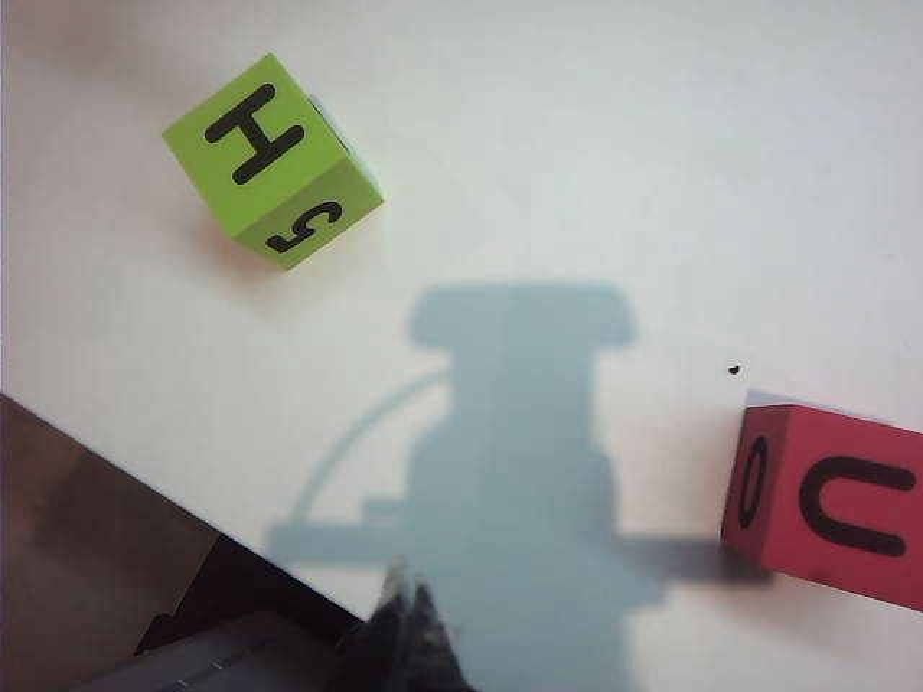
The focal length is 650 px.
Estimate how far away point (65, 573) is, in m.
1.082
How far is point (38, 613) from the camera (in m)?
1.082
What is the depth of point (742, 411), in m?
0.248
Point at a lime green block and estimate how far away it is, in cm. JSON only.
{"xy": [267, 159], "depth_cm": 23.3}
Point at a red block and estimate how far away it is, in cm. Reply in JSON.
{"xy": [829, 505], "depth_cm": 19.5}
